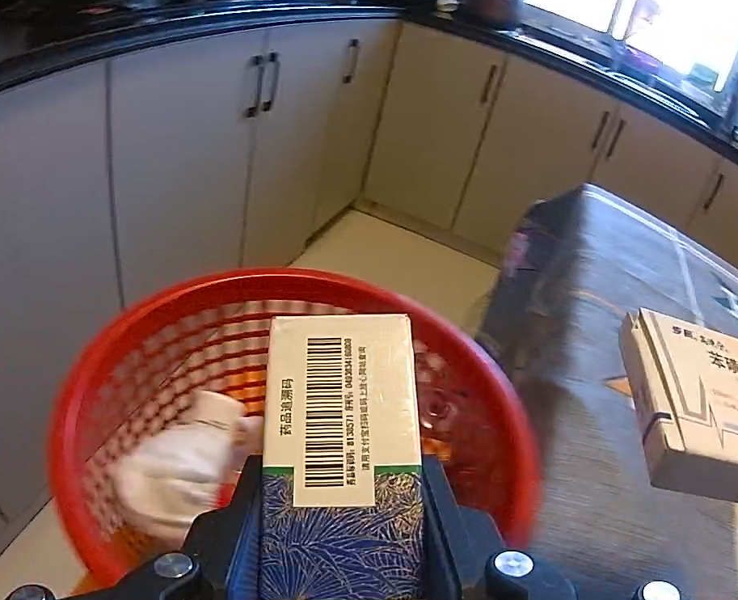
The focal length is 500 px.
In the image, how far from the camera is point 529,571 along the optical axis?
0.072 metres

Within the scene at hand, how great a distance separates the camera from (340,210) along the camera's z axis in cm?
171.2

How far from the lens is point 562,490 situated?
0.199 metres

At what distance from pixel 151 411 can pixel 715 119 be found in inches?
82.70

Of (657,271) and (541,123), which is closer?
(657,271)

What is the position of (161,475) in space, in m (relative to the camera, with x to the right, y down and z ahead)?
(-0.088, 0.074, 0.189)

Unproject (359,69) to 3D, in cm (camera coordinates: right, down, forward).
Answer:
(-2.1, -65.8, 131.1)

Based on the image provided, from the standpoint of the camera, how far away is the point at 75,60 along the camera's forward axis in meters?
0.477

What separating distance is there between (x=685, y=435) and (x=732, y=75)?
7.081ft

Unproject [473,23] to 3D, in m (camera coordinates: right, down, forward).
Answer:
(0.367, -0.958, 1.503)

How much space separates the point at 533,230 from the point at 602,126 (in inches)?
37.84

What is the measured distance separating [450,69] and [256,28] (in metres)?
0.828

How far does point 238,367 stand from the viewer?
284 mm

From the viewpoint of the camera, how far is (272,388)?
10.9cm

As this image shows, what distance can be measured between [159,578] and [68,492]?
0.109 metres

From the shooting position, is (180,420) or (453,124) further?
(453,124)

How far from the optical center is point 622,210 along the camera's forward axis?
51.5 cm

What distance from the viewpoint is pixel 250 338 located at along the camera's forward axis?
281 millimetres

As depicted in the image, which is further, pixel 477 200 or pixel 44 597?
pixel 477 200

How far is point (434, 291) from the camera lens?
1.567 metres

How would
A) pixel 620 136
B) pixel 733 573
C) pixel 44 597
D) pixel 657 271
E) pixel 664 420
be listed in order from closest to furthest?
pixel 44 597, pixel 664 420, pixel 733 573, pixel 657 271, pixel 620 136

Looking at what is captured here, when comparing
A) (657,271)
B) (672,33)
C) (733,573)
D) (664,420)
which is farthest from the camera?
(672,33)

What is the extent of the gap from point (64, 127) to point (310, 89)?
0.697 m
